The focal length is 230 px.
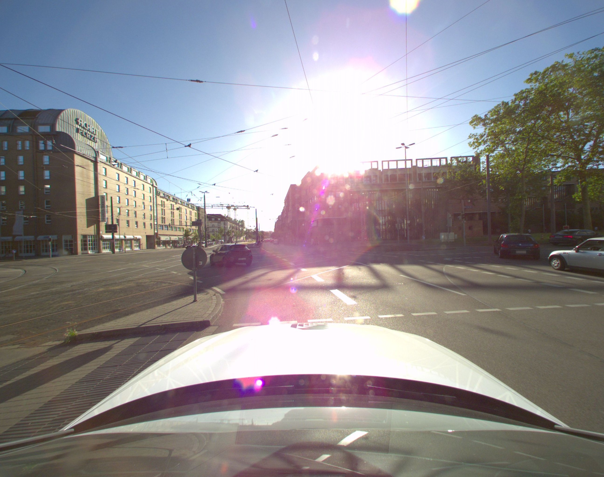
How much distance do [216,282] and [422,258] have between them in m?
12.1

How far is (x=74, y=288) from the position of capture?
8935 mm

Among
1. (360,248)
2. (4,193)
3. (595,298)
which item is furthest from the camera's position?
(4,193)

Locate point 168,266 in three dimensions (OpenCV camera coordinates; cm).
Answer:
(-963, 204, 1576)

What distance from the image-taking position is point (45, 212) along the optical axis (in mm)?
42468

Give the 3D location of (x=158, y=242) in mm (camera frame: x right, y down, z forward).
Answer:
(-49467, 1735, 75648)

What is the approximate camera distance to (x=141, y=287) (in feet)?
27.9

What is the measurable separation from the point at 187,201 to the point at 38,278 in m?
11.6

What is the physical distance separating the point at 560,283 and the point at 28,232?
69.5m

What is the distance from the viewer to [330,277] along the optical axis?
871 cm

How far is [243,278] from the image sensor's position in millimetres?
9512

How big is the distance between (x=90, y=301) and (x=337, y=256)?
15090mm

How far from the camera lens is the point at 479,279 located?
7559mm

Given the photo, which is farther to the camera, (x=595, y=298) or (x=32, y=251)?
(x=32, y=251)

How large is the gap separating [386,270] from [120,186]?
68716 mm

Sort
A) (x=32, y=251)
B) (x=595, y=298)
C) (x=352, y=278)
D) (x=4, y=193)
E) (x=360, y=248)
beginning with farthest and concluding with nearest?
(x=32, y=251) → (x=4, y=193) → (x=360, y=248) → (x=352, y=278) → (x=595, y=298)

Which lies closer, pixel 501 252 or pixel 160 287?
pixel 160 287

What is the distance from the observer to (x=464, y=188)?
3500 centimetres

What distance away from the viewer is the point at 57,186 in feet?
140

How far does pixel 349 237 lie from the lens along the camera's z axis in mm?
56842

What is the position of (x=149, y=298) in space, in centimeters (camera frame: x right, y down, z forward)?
(-479, 185, 692)

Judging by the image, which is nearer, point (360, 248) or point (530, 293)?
point (530, 293)

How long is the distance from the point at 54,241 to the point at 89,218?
6685 mm
